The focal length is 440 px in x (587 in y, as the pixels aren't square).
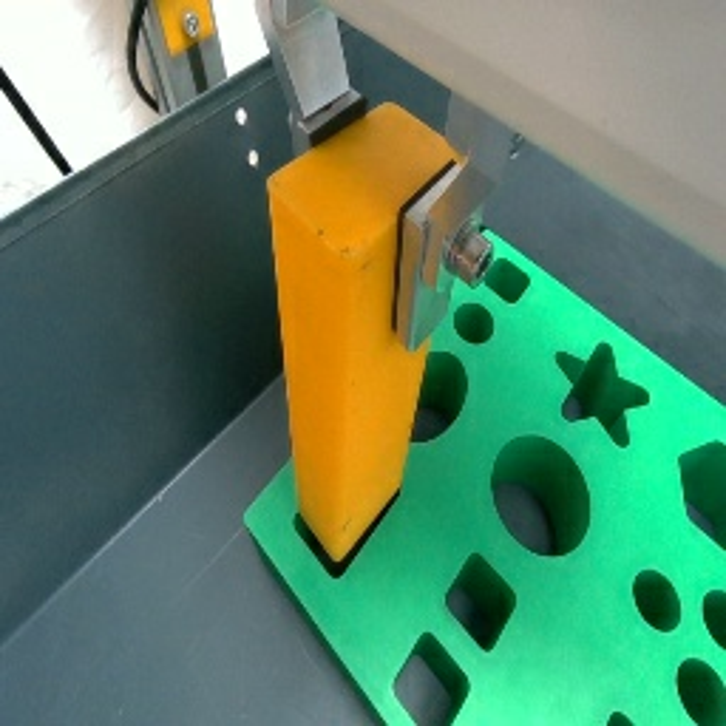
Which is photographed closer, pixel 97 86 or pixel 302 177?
pixel 302 177

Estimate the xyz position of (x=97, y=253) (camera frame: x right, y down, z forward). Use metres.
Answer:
(-0.131, -0.042, 0.224)

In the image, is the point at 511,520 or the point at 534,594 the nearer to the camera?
the point at 534,594

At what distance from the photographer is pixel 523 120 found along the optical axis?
2.94 inches

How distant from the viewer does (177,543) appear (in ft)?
0.910

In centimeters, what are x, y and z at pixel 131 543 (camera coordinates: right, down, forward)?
(-14.1, 8.5, 27.8)

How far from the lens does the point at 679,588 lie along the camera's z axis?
0.711 feet

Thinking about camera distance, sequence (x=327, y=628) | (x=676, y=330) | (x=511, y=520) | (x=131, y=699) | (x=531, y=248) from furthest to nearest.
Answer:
(x=531, y=248), (x=676, y=330), (x=511, y=520), (x=131, y=699), (x=327, y=628)

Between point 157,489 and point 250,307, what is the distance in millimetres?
109

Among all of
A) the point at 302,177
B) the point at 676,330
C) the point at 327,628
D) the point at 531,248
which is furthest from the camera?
the point at 531,248

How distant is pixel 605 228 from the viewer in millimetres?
340

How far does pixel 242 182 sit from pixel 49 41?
0.414ft

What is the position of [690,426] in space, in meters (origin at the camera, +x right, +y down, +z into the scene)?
(0.196, 0.028, 0.255)

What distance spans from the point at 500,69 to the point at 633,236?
1.041 ft

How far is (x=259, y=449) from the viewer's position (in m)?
0.306

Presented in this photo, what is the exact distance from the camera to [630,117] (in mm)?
63

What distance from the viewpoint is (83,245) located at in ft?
0.718

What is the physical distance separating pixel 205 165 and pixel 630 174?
22.9 cm

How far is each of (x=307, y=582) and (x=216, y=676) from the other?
0.078 metres

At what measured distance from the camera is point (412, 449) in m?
0.251

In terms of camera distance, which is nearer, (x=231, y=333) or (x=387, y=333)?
(x=387, y=333)

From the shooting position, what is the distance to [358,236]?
113 millimetres

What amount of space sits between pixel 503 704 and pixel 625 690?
0.056 metres
